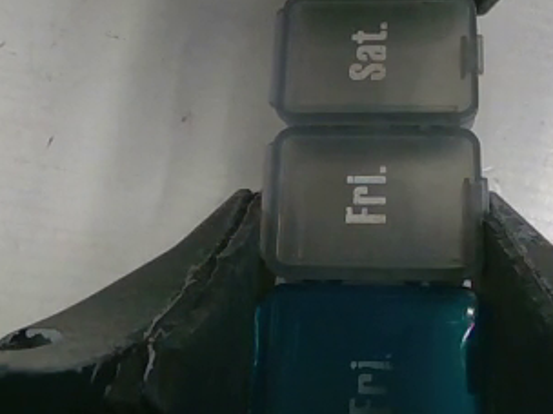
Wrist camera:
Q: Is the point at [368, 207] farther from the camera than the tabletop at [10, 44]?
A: No.
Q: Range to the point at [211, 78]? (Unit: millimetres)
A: Roughly 167 mm.
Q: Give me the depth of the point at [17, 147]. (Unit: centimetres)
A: Roughly 16.5 cm.
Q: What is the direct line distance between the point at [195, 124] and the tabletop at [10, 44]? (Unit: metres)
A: Roughly 0.047 m.
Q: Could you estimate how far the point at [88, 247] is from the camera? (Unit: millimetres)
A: Roughly 159 mm.
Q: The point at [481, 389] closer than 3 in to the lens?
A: No.
